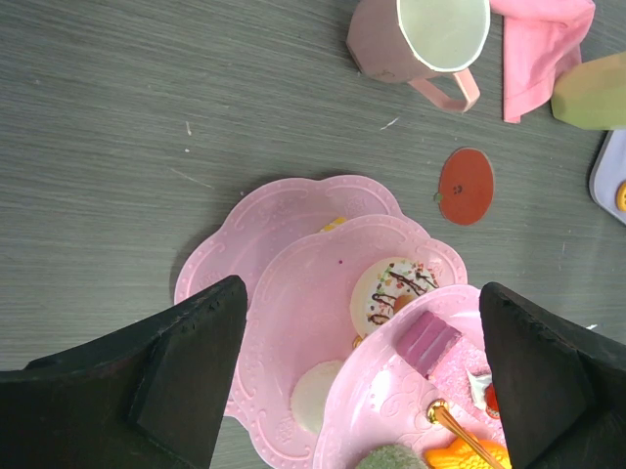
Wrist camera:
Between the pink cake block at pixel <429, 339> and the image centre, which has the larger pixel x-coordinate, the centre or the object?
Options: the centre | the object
the object
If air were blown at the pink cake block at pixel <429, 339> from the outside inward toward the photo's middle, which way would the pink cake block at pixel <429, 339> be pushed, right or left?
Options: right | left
left
